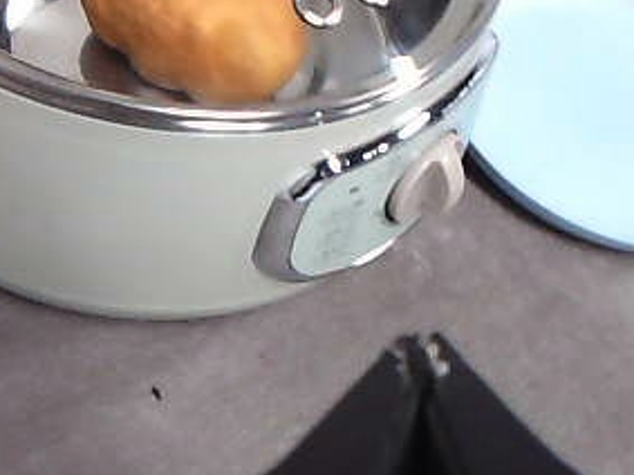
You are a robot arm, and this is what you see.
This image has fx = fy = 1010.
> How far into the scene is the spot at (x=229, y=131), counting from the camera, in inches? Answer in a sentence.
The distance from the camera to the spot at (x=229, y=131) comes out to 11.7 inches.
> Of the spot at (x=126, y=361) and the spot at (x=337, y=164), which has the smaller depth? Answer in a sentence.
When the spot at (x=126, y=361) and the spot at (x=337, y=164) are compared by distance to the camera, the closer is the spot at (x=337, y=164).
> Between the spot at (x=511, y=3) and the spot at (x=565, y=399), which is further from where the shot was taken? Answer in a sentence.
Comparing the spot at (x=511, y=3) and the spot at (x=565, y=399), the more distant object is the spot at (x=511, y=3).
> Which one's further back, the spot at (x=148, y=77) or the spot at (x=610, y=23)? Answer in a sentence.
Of the spot at (x=148, y=77) and the spot at (x=610, y=23), the more remote from the camera is the spot at (x=610, y=23).
